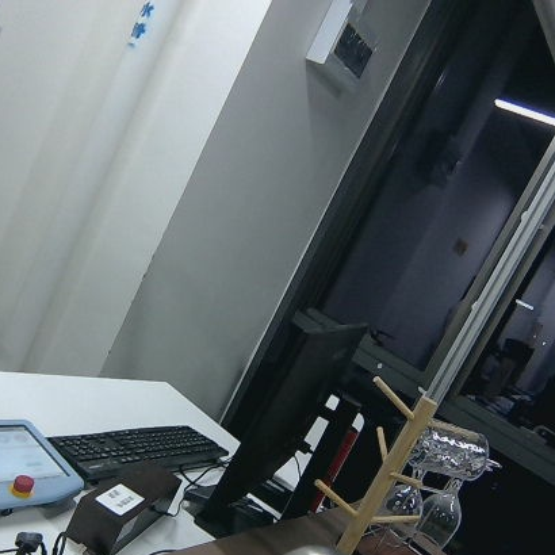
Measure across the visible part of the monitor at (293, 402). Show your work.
Real size ≈ 45.3 cm
Opposite edges: (212, 534), (342, 324)
Size in pixels = √((342 − 212)² + (534 − 324)²) = 247 px
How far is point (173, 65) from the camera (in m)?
2.41
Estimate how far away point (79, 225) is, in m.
2.54
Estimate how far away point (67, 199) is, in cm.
249.5
